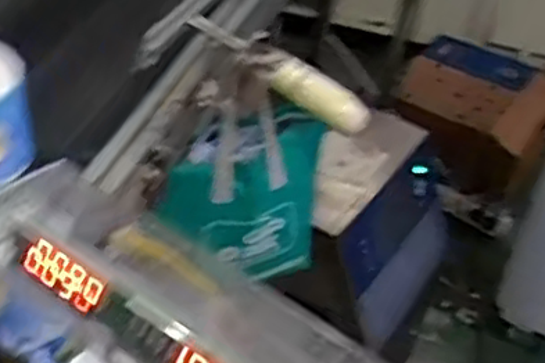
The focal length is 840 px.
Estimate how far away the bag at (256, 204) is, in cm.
112.1
